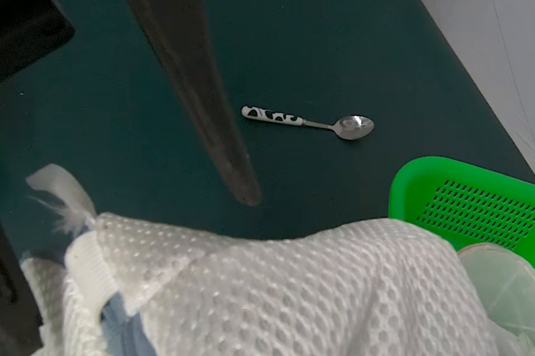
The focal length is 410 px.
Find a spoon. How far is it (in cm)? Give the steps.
Pixel: (354, 125)
Edges: (246, 118), (372, 129)
Apparent span = sqrt((372 - 246)^2 + (129 - 118)^2) = 126 px
Real span ≈ 18.0 cm
Distance = focal length * real span / apparent span = 410 * 18.0 / 126 = 58.6 cm
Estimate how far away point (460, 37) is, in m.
0.723
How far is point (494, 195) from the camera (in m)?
0.452
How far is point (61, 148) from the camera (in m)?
0.468
